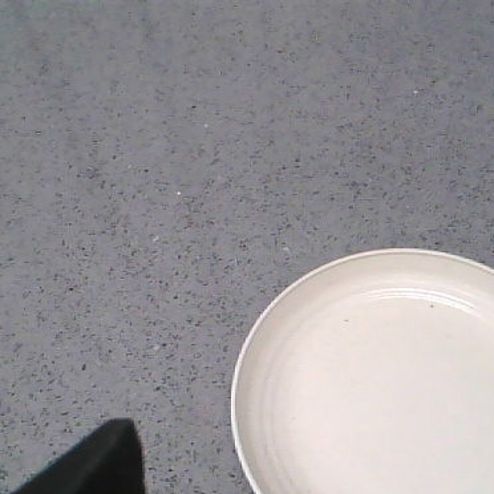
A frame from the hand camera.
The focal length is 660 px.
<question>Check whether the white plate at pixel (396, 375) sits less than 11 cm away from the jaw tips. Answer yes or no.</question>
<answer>No</answer>
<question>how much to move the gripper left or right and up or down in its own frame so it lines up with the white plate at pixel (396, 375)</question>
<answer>4.0 cm right; 11.3 cm down</answer>
